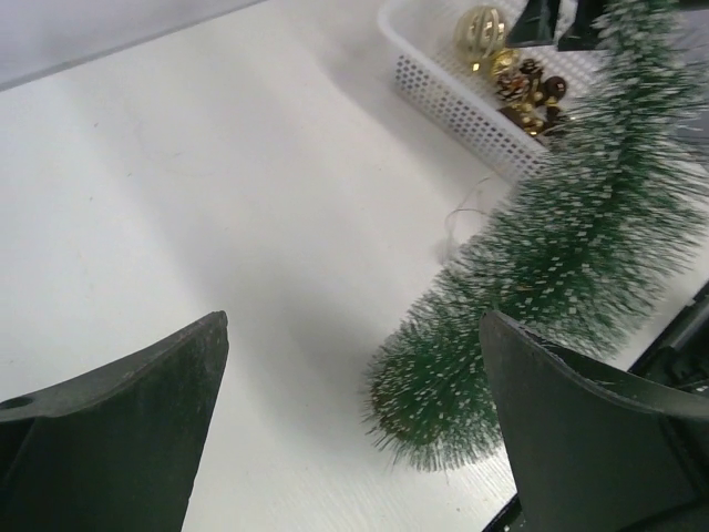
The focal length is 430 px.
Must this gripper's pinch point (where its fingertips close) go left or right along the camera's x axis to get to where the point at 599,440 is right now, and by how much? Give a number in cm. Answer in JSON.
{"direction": "right", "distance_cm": 4.5}

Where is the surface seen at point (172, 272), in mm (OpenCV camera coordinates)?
(-198, 3, 458)

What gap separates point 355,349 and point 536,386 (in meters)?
0.365

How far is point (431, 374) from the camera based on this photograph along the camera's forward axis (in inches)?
11.25

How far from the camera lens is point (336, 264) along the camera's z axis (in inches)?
19.45

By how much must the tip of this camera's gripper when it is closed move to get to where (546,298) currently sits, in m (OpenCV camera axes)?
(0.097, -0.003, 0.068)

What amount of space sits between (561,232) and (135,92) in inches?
21.26

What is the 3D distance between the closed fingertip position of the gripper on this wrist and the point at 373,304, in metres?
0.337

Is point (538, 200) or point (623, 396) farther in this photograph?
point (538, 200)

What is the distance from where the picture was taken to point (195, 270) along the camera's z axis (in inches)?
18.22

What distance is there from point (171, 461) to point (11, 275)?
0.445m

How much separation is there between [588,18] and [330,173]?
31.2cm

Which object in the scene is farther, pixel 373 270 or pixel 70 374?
pixel 373 270

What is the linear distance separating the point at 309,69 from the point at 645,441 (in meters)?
0.625

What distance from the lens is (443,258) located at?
52.2 centimetres

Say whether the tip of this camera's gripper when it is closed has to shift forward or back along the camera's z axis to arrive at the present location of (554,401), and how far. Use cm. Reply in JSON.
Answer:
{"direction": "back", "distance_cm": 5.5}

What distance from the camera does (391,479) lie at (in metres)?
0.420

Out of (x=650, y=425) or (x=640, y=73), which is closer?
(x=650, y=425)

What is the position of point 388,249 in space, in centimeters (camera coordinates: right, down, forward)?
(3.5, -2.3, 51.4)

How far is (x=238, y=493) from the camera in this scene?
39.2 centimetres

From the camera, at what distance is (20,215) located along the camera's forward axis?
453 mm

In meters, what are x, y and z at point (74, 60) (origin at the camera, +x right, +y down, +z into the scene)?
(-0.360, -0.265, 0.544)

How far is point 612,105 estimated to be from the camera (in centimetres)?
17.8

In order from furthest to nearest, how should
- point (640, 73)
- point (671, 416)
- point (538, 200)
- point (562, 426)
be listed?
point (538, 200)
point (640, 73)
point (562, 426)
point (671, 416)

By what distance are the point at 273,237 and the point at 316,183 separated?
3.57 inches

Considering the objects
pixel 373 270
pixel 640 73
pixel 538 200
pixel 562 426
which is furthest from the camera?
pixel 373 270

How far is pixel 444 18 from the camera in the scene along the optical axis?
2.095ft
